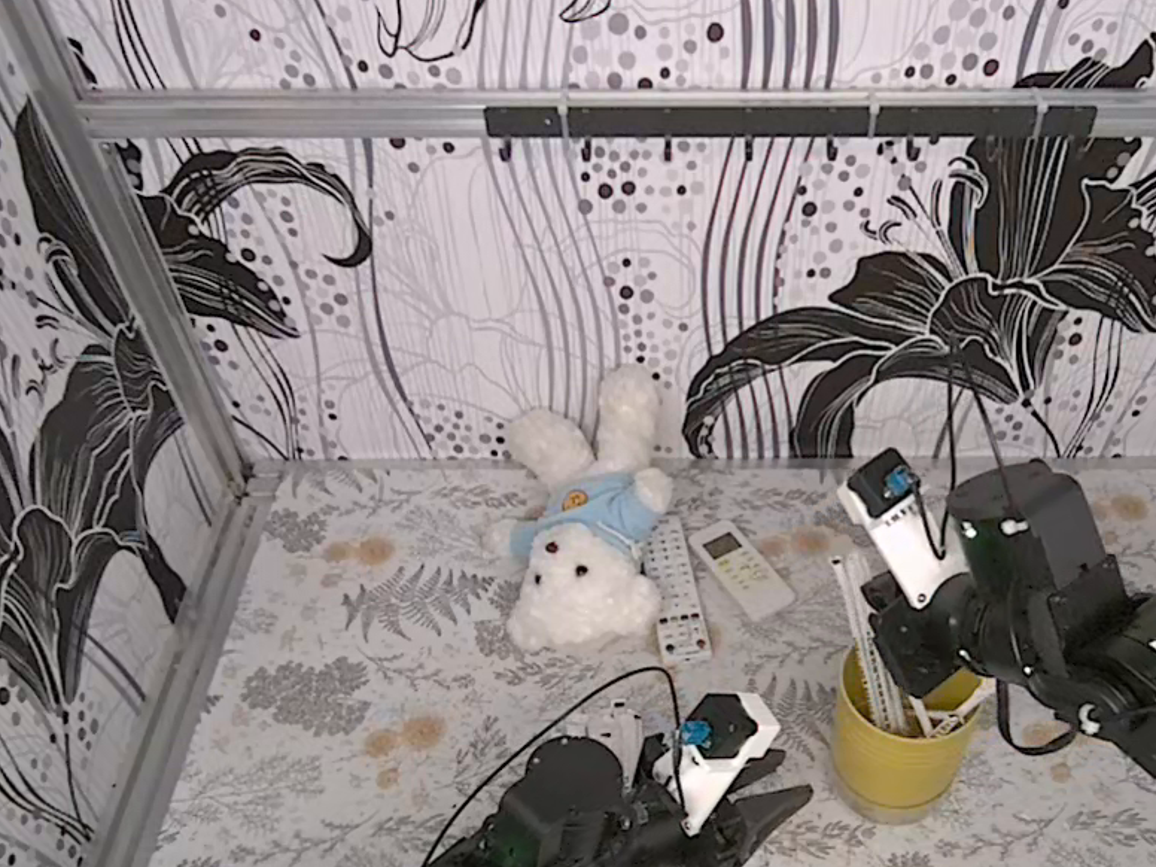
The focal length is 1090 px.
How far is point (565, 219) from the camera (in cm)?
104.8
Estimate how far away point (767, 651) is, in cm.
107.6
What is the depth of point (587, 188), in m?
1.019
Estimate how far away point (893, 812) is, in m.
0.950
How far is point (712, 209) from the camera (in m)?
1.039
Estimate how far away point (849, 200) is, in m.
1.035
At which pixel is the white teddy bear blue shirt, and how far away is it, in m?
(587, 580), 1.022 m
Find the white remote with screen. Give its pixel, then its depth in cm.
(733, 562), 113.4 cm
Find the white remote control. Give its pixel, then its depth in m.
(677, 618), 1.080 m
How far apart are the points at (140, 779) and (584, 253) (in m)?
0.666
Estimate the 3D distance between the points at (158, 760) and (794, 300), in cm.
77.4
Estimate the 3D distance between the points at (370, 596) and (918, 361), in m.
0.633
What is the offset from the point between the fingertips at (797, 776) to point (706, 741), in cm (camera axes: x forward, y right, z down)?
-11.4, -6.5, -4.3
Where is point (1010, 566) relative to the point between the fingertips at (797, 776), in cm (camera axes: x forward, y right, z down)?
-19.4, 9.3, -14.7
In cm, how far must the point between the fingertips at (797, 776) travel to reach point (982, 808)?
28.4
